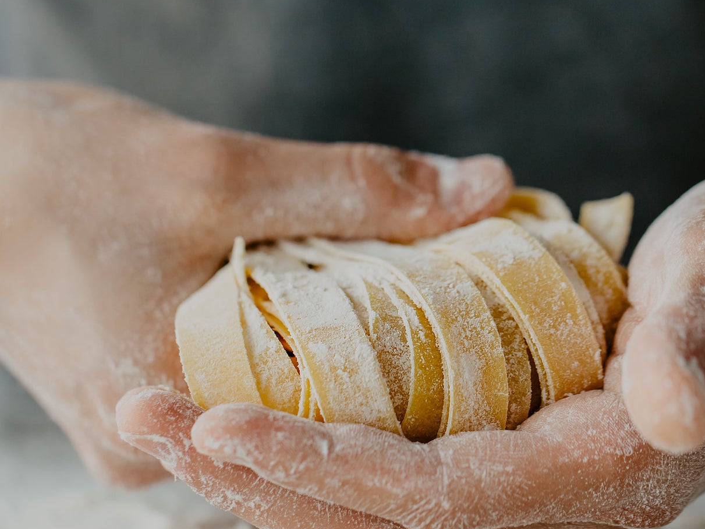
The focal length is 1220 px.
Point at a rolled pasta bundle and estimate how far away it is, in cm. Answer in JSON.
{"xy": [414, 323], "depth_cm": 26.8}
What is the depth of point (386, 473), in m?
0.24
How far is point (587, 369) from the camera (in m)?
0.27
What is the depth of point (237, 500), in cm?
25.4
